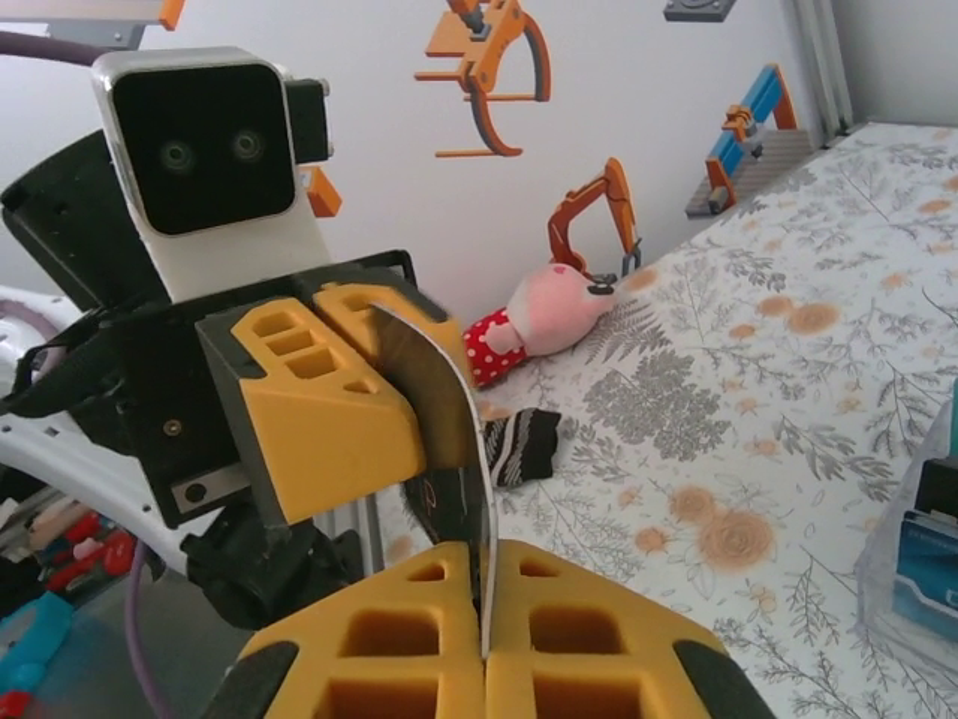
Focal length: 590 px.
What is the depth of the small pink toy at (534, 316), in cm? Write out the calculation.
Actual size ≈ 8.0 cm
Opposite edges: (519, 286), (553, 353)
Size in the image = √((553 - 519)² + (353 - 286)²) = 75 px
Distance from the camera = focal length × actual size / size in the image = 590 × 8.0 / 75 = 62.9 cm
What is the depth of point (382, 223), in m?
0.687
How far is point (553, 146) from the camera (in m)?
0.699
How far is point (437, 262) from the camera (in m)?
0.723
